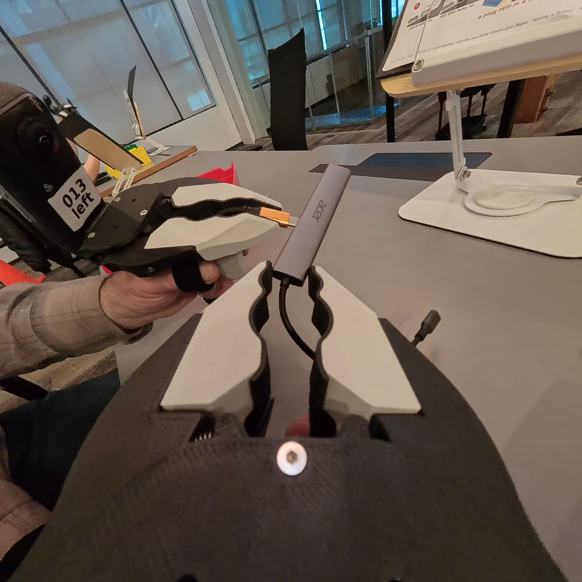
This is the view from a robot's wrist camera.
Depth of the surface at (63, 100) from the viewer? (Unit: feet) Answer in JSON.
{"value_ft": 12}
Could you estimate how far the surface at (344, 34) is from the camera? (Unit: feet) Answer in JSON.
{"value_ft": 15}
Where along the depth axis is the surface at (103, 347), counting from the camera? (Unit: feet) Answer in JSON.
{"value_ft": 1}
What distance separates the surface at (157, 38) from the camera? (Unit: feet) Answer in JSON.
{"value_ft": 13}
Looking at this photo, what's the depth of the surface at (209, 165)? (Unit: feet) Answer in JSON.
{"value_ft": 4}
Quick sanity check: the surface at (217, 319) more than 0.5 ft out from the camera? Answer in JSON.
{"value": false}
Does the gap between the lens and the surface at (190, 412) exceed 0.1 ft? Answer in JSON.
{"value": true}
